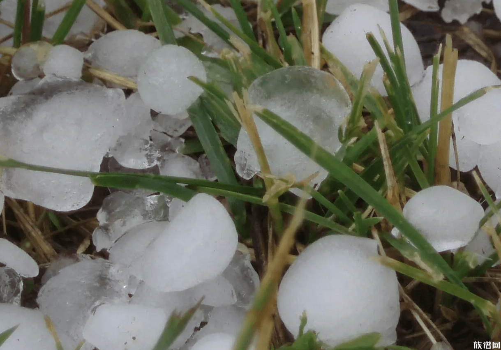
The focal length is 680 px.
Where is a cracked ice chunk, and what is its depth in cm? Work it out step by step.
Position in the image: (298, 110)
Edges: (249, 178), (324, 72)
Span in the image = √((324 - 249)² + (178 - 72)²) = 130 px
Physical span ≈ 2.2 cm
Depth = focal length × physical span / span in the image = 680 × 2.2 / 130 = 11.5 cm
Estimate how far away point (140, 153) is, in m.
0.129
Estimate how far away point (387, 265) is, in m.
0.107
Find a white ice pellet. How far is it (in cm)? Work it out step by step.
Position in the image: (361, 49)
Edges: (331, 24), (423, 70)
Span in the image = √((423 - 331)² + (70 - 24)²) = 103 px
Physical span ≈ 2.0 cm
Depth = focal length × physical span / span in the image = 680 × 2.0 / 103 = 13.2 cm
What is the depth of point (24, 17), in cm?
13.1
